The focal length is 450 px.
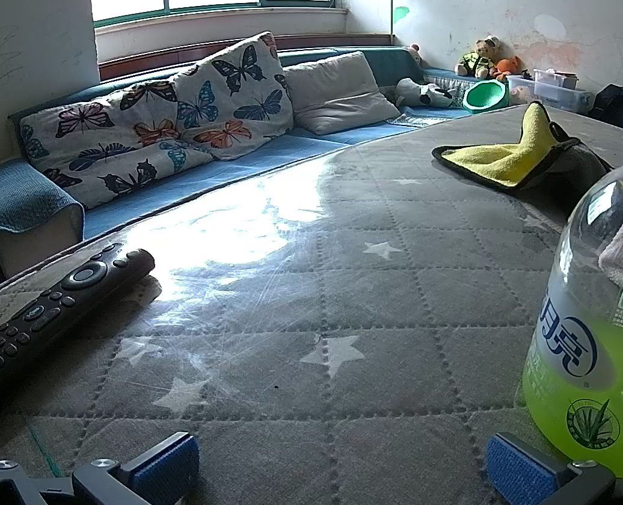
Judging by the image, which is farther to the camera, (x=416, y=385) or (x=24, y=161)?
(x=24, y=161)

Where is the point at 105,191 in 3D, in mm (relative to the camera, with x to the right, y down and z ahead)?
(-612, -199, 1244)

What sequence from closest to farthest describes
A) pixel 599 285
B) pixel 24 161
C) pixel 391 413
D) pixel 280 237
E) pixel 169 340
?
pixel 599 285
pixel 391 413
pixel 169 340
pixel 280 237
pixel 24 161

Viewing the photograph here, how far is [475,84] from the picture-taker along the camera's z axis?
2.275m

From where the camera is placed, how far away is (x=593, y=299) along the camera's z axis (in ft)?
0.344

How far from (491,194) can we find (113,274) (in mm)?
281

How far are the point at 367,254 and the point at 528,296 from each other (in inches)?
3.62

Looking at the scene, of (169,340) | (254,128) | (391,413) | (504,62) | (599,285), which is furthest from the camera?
(504,62)

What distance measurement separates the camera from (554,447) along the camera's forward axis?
0.127m

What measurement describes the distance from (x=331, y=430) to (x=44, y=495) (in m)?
0.097

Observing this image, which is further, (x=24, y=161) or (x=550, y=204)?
(x=24, y=161)

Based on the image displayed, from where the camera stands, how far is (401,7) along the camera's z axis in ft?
8.989

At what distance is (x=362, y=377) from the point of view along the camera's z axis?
16.7cm

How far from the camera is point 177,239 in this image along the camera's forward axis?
11.31 inches

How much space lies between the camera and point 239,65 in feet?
5.614

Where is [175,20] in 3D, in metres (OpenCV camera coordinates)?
(-0.772, -1.331, 2.222)

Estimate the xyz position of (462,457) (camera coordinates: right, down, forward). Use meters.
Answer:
(0.049, 0.066, 0.130)

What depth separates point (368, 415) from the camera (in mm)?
149

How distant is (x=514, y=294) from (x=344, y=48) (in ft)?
7.954

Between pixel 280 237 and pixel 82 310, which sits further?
pixel 280 237

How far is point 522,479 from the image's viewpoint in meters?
0.097

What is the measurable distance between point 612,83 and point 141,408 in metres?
2.687

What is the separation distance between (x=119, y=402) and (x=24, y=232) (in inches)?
30.62
